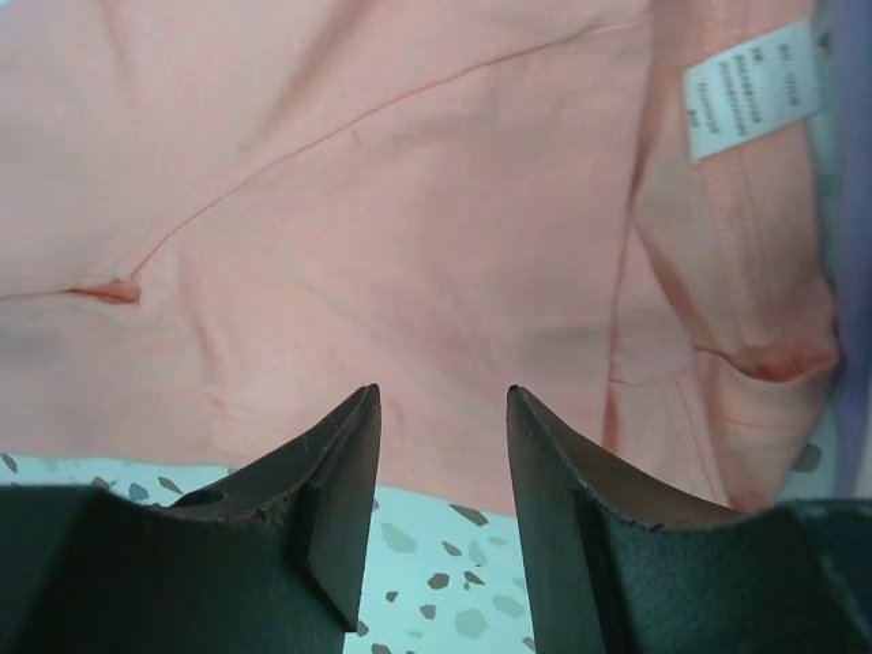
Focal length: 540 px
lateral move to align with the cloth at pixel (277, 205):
left by 6.5 cm
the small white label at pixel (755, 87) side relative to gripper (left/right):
right
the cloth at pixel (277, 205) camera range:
21.0 cm
